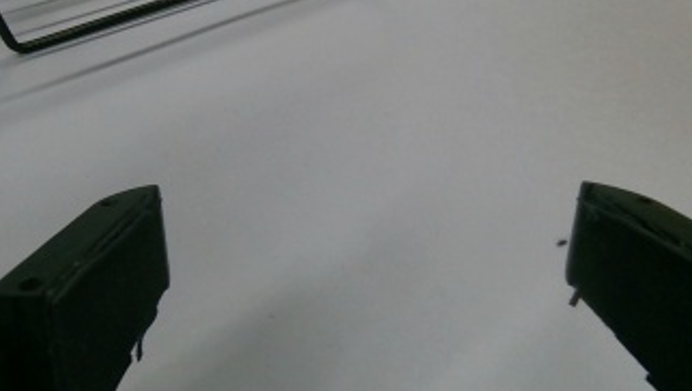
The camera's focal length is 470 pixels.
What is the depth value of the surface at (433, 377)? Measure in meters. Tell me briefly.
It's about 0.134 m away.
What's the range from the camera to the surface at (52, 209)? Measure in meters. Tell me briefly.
It's about 0.146 m away.
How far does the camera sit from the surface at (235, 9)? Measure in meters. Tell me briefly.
I'd estimate 0.220 m.
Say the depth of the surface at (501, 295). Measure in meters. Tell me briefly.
Somewhere near 0.151 m.
